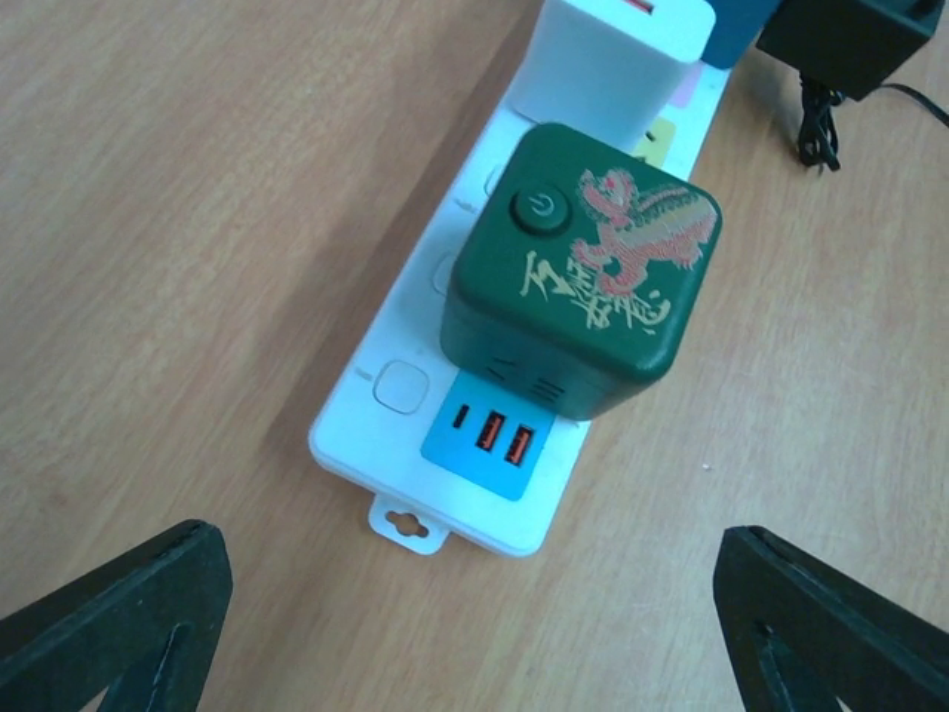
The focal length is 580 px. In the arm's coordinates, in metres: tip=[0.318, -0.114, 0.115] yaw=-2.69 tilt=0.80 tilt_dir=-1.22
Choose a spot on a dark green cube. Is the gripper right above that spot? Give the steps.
Dark green cube: at (586, 282)
Going straight down, the gripper lands at: (440, 556)
Offset right in the picture ~ 0.027 m
Offset up in the picture ~ 0.060 m
Picture right, in the arm's axes = (cos(yaw), sin(yaw)) = (cos(-2.69), sin(-2.69)) = (-0.900, -0.436)
Picture up, in the arm's axes = (-sin(yaw), cos(yaw)) = (0.436, -0.900)
Move = offset right * picture right + offset up * picture up = 0.027 * (-0.900, -0.436) + 0.060 * (0.436, -0.900) = (0.002, -0.066) m
New position = tip + move = (0.318, -0.114) + (0.002, -0.066) = (0.320, -0.180) m
Distance to move = sqrt(0.002**2 + (-0.066)**2) = 0.066 m
Lined up (within 0.02 m)? 0.066 >= 0.02, so no
